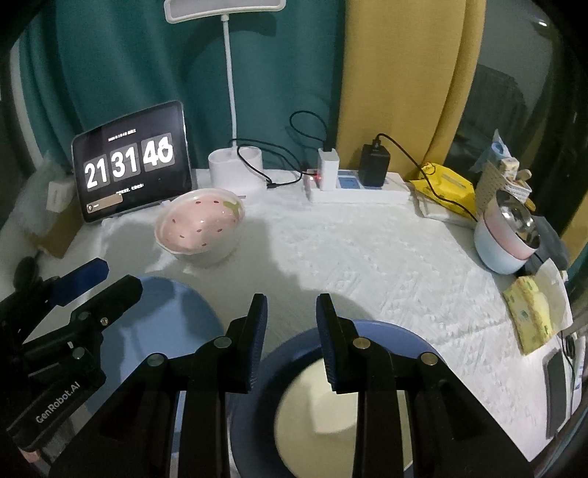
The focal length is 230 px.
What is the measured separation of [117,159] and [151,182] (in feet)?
0.282

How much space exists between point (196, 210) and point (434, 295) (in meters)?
0.358

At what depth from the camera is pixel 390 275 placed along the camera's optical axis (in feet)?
0.920

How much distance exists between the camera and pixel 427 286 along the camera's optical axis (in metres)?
0.265

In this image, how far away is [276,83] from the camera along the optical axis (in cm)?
30.4

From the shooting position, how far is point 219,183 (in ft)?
1.201

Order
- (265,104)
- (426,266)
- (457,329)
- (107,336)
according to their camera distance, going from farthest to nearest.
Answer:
(265,104) → (426,266) → (457,329) → (107,336)

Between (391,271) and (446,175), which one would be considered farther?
(446,175)

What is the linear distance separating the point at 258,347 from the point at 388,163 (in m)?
0.344

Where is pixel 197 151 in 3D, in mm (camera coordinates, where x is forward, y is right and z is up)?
(420, -195, 185)

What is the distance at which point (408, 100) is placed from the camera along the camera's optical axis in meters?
0.279

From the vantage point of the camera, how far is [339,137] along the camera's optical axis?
0.367m

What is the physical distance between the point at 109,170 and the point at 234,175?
0.244 metres

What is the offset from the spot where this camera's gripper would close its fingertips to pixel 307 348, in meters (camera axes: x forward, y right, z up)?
(0.022, 0.011, -0.043)

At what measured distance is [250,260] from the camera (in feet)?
0.969

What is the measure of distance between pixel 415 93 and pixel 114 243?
1.826ft

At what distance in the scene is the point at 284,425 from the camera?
0.125 meters

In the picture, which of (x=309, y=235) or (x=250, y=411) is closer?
(x=250, y=411)

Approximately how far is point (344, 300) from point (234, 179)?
0.840ft

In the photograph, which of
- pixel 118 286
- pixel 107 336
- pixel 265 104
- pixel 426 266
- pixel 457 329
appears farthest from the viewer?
pixel 265 104

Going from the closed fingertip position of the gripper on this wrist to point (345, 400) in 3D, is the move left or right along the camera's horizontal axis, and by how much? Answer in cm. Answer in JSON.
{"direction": "right", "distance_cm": 5.2}

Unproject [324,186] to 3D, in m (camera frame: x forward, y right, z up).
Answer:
(0.354, 0.054, 0.086)

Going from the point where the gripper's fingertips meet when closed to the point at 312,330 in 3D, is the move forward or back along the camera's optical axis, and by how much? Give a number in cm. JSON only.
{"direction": "forward", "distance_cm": 2.4}

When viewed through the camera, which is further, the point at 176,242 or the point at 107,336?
the point at 176,242

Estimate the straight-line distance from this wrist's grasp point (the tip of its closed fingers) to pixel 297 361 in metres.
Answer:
0.056

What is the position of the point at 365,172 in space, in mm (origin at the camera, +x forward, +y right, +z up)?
(355, 125, 113)

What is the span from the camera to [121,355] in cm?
17.9
